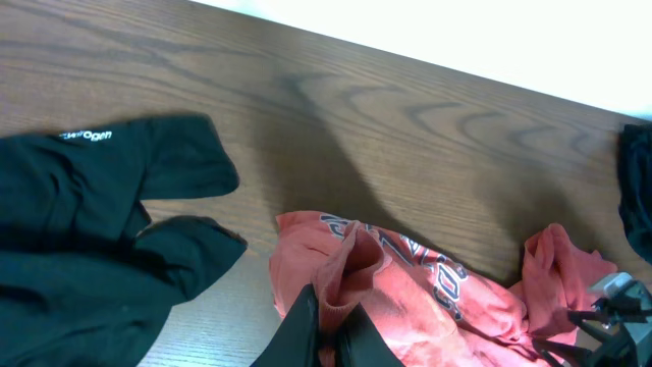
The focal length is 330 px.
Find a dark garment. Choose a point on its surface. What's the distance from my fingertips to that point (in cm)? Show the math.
Where the fingertips would meet: at (325, 301), depth ≈ 9.5 cm
Dark garment: at (635, 144), depth ≈ 59.9 cm
Ahead = object depth - fingertip depth = 59.9 - 9.5 = 50.4 cm
Right of the fingertips ≈ 56.2 cm
Down from the fingertips ≈ -10.6 cm
Straight-line distance = √(ahead² + right² + down²) = √(50.4² + 56.2² + (-10.6)²) = 76.2 cm
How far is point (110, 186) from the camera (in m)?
0.38
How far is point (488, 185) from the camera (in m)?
0.54
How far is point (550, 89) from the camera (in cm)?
60.4
